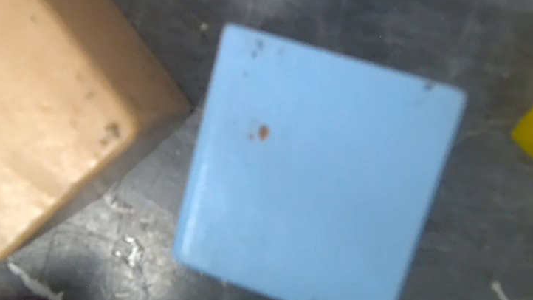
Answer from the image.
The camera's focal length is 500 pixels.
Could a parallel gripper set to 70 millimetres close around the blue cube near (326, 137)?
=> Yes
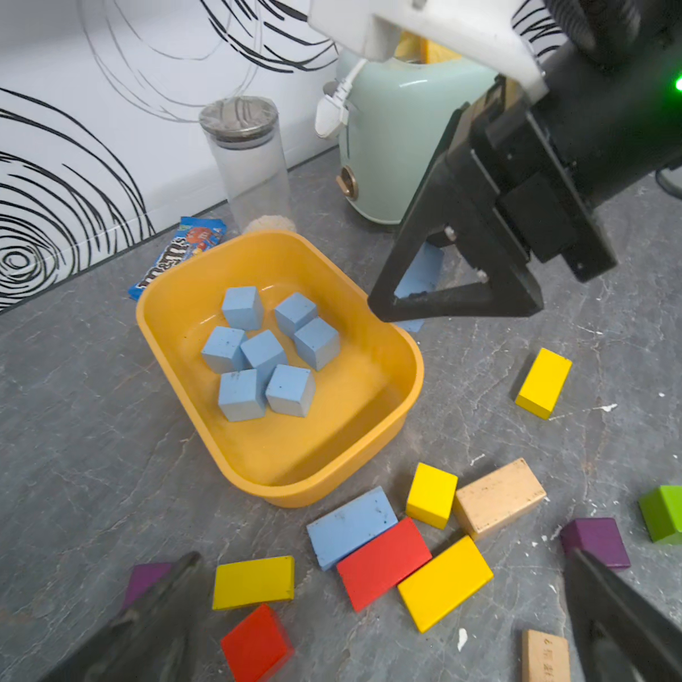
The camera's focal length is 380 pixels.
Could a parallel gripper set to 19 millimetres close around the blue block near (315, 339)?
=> No
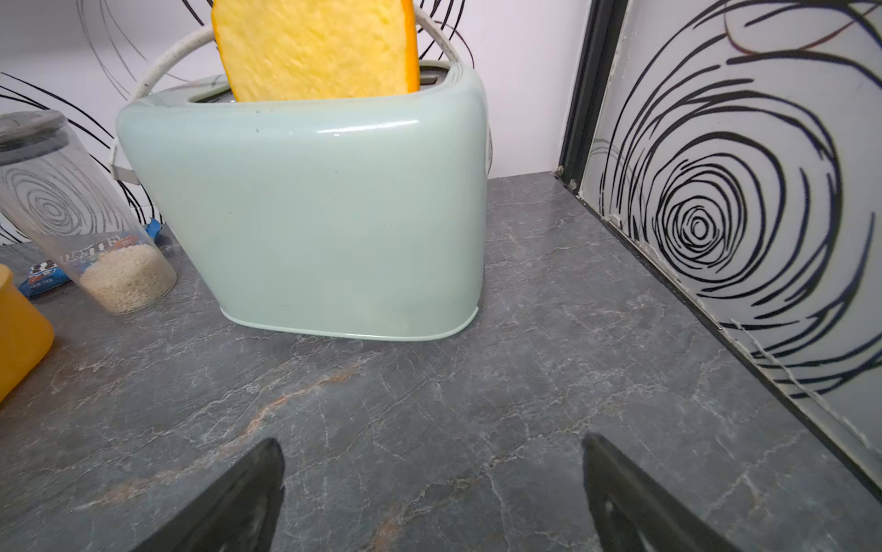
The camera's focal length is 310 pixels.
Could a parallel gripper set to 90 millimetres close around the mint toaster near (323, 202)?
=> No
